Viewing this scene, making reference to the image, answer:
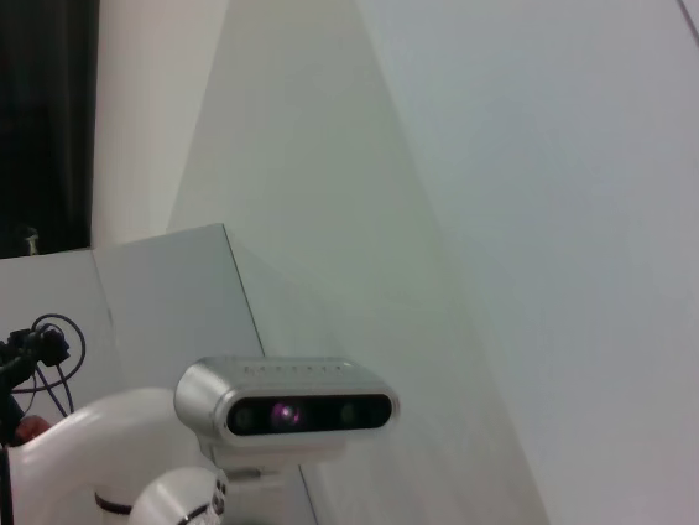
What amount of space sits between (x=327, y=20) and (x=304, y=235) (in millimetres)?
532

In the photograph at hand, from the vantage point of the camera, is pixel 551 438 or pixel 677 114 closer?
pixel 677 114

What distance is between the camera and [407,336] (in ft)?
4.671

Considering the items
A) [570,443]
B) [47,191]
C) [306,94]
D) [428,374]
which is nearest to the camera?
[570,443]

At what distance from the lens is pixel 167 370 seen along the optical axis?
2.223 metres

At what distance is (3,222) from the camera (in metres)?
8.283

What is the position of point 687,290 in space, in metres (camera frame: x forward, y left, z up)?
(0.595, -0.270, -0.022)

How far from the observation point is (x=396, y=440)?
154.9 cm

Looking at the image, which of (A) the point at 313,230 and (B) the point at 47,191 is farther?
(B) the point at 47,191

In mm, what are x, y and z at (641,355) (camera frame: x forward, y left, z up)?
(653, -256, -82)

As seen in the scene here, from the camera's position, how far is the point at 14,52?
5986mm

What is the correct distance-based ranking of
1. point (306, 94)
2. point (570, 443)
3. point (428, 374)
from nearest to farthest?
point (570, 443) < point (428, 374) < point (306, 94)

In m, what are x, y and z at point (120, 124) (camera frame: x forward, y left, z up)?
(4.057, 1.215, 0.733)

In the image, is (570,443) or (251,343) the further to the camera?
(251,343)

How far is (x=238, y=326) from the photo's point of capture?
7.604ft

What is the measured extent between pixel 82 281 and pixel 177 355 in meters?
0.366

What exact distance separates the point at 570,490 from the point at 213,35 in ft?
6.130

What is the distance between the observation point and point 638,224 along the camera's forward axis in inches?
24.67

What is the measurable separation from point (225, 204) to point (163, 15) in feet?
2.765

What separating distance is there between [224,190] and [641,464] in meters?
1.935

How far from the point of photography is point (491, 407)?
120.5 centimetres

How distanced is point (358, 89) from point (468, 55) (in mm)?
650

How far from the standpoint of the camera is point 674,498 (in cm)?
65.1
